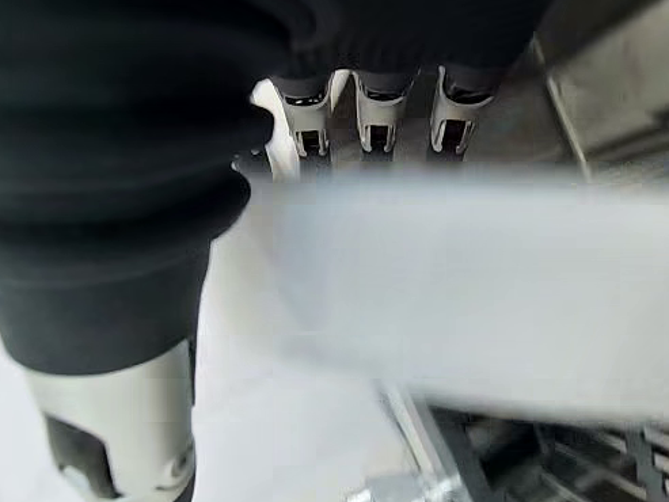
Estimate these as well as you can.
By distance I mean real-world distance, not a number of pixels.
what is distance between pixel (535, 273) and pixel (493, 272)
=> 0.8 cm
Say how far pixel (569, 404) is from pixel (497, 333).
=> 3.1 cm
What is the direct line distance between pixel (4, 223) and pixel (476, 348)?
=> 9.2 cm
